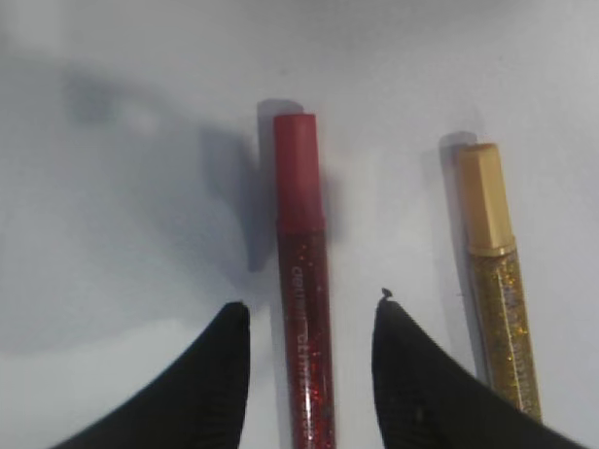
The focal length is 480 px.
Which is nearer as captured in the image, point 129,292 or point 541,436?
point 541,436

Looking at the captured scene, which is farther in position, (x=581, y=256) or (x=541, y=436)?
(x=581, y=256)

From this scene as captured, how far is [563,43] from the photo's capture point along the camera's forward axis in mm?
144

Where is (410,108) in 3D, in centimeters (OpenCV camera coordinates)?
(3.3, -3.4, 14.0)

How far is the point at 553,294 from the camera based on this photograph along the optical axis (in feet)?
0.542

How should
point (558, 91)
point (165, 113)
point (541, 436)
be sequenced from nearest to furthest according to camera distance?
point (541, 436)
point (165, 113)
point (558, 91)

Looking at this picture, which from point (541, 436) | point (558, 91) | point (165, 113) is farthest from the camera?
point (558, 91)

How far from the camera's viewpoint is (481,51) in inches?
5.50

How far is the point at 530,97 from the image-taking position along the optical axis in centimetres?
14.6

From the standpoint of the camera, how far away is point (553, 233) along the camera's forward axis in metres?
0.159

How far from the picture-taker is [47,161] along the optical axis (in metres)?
0.125

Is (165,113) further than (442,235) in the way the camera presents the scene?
No

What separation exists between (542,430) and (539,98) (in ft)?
0.362

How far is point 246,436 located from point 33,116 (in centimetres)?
11.3

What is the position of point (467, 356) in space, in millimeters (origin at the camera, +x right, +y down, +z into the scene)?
(57, 45, 165)

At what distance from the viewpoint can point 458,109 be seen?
0.468 feet

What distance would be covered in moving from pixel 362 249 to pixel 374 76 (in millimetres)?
52

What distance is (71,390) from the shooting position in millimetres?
141

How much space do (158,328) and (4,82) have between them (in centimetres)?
7.6

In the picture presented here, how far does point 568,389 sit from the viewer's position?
0.176 metres

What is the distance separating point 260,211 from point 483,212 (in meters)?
0.065

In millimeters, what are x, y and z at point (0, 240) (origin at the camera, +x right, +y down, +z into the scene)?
(-78, 4, 128)

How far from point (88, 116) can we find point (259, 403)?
0.099 m
